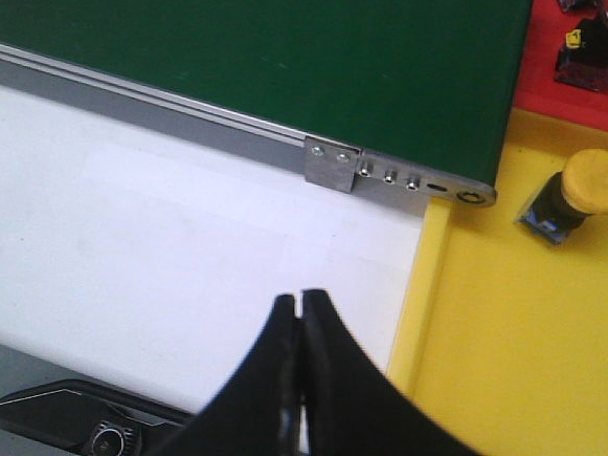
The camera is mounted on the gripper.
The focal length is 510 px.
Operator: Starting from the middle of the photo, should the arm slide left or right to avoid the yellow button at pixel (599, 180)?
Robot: left
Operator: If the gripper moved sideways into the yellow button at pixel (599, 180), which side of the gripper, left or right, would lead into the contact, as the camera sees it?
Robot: right
